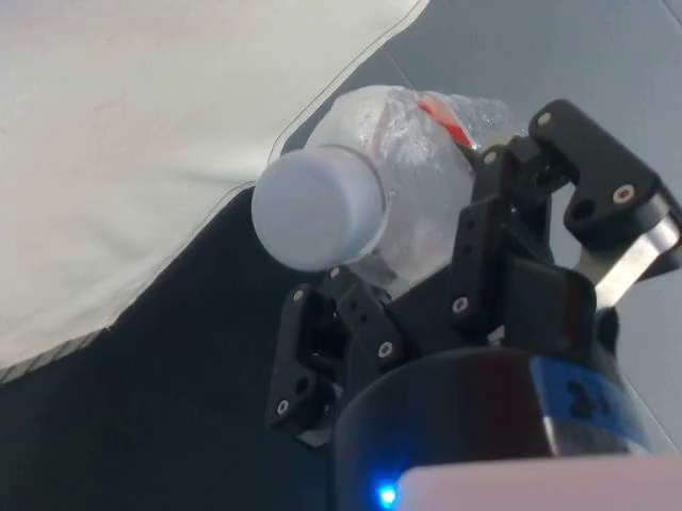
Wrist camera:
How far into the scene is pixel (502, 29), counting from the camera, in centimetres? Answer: 84.1 centimetres
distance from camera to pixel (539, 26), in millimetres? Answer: 851 millimetres
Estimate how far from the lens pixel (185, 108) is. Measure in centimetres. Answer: 46.2 centimetres
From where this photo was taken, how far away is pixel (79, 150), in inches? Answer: 16.7 inches
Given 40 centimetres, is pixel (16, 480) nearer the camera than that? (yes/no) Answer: no
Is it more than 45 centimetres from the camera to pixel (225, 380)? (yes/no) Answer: yes
